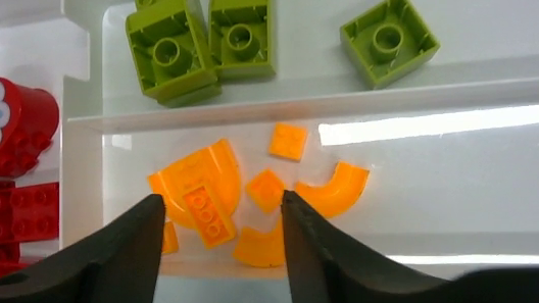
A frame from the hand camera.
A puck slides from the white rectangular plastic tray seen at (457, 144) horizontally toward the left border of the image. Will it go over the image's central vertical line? yes
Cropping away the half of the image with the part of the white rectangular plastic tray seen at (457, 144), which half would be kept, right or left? left
